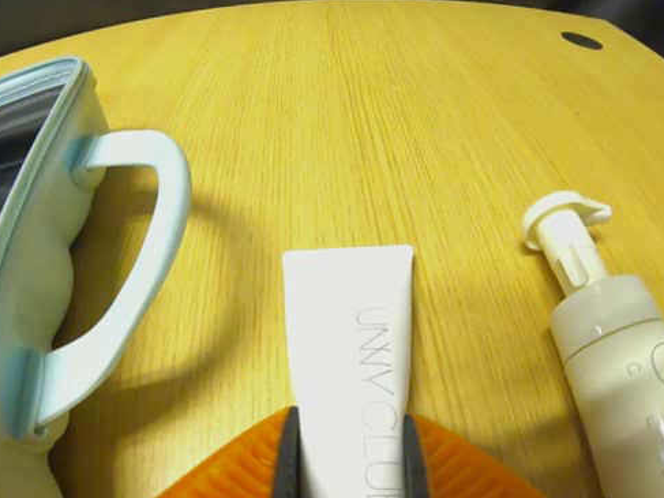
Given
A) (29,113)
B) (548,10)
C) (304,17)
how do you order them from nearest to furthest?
(29,113), (304,17), (548,10)

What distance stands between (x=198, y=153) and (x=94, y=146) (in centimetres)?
8.5

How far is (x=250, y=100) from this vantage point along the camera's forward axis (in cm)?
30.8

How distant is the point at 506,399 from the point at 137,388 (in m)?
0.15

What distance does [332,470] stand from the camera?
0.12 metres

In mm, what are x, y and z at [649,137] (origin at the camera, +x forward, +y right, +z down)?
(276, 257, -104)

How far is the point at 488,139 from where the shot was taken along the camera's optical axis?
10.49 inches

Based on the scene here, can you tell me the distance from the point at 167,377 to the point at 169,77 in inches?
12.15

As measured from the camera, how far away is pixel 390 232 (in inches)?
8.45

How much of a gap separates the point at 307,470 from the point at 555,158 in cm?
25.0

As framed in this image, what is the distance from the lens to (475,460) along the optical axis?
0.10m

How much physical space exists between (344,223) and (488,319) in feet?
0.29

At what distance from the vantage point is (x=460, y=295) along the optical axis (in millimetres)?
189

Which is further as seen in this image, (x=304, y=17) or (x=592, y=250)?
(x=304, y=17)

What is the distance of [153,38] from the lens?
427 mm

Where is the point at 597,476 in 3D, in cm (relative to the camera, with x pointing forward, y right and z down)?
(12.6, 10.2, 10.3)

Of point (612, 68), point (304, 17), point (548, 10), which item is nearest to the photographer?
point (612, 68)

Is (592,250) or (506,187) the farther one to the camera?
(506,187)

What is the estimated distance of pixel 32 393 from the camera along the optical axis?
10.7 cm

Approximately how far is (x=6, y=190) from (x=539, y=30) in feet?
1.85

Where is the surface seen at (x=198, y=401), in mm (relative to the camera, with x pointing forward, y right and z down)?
(157, -53, 68)

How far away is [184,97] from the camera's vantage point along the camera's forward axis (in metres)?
0.32

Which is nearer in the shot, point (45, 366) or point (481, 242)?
point (45, 366)
